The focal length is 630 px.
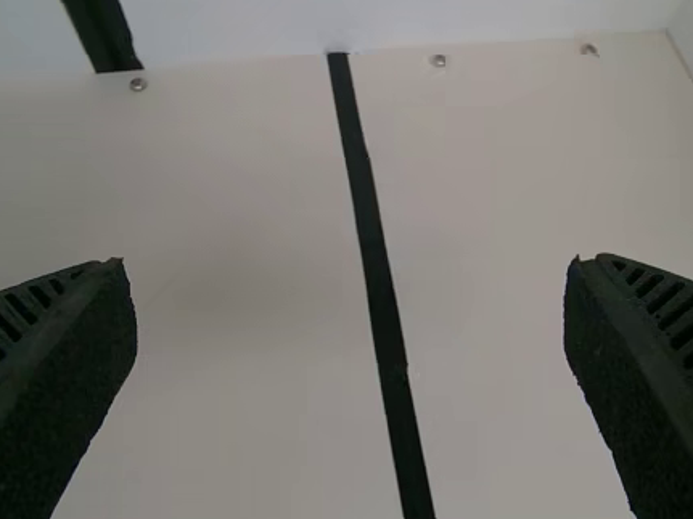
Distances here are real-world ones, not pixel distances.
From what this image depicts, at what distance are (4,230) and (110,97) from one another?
13.8 cm

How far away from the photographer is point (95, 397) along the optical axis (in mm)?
104

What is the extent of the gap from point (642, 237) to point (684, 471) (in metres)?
0.431

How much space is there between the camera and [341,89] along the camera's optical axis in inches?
20.83

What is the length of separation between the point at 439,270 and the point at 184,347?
0.178 metres

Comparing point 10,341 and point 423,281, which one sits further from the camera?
point 423,281

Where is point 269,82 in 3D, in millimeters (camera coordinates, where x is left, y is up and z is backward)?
(64, 149, -533)

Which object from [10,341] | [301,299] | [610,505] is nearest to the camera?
[10,341]

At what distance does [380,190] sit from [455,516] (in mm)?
234

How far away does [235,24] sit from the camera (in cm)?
51.4

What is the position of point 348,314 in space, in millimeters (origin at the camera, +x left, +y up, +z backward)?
(-2, -36, -427)

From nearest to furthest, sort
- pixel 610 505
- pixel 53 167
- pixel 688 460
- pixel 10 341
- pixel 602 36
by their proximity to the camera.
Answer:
pixel 688 460
pixel 10 341
pixel 610 505
pixel 53 167
pixel 602 36

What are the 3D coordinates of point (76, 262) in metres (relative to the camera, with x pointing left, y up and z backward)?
(0.185, -0.002, -0.450)

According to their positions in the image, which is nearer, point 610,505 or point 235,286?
point 610,505

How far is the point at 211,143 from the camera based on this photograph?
501mm

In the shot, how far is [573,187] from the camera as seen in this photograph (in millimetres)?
479

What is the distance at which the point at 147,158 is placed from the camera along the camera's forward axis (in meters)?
0.494

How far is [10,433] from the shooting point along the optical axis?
0.261 ft

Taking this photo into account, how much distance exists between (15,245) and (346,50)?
30.3 cm

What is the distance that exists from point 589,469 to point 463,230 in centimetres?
18.1

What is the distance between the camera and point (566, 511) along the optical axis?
1.193 feet

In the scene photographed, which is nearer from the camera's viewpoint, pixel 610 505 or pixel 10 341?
pixel 10 341

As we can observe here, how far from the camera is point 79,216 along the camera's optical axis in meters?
0.469
